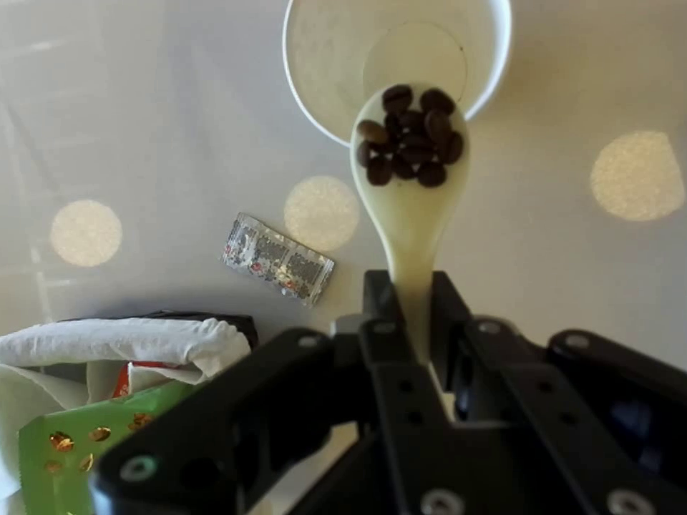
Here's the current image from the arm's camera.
1. Which has the larger distance to the camera, the paper cup at (x=320, y=78) or the small silver packet at (x=277, y=257)?
The small silver packet
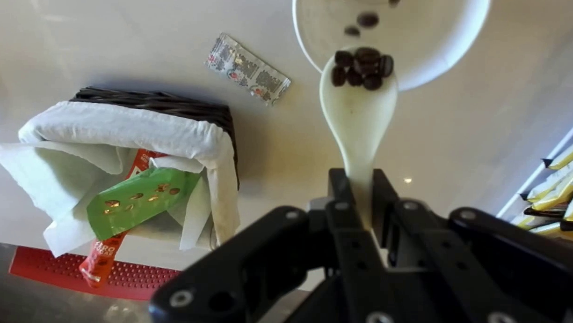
2. Which has the larger distance to the camera, the paper cup at (x=452, y=49) or the small silver sachet at (x=248, y=69)?
The small silver sachet
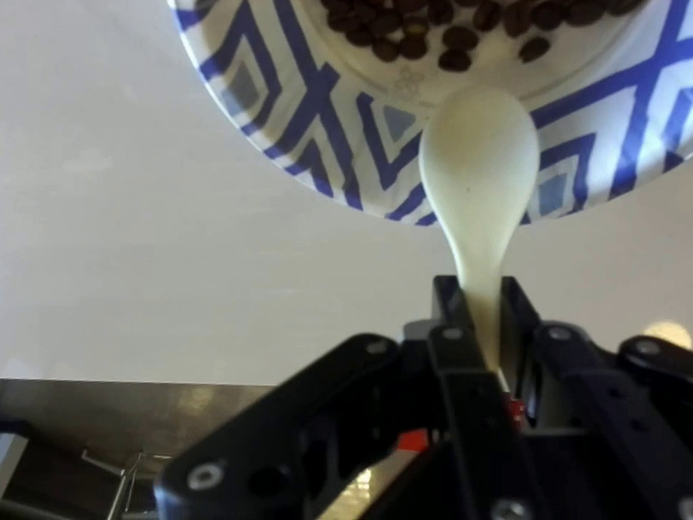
3. Which has the larger distance to the camera, the white spoon at (x=479, y=162) or point (x=178, y=495)?
The white spoon at (x=479, y=162)
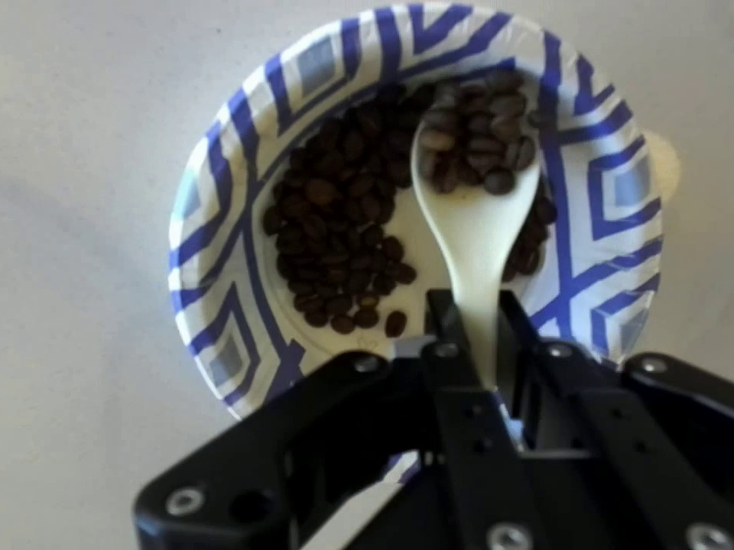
4. Which has the larger distance to the camera, point (x=60, y=391) or the patterned bowl at (x=216, y=229)?
Point (x=60, y=391)
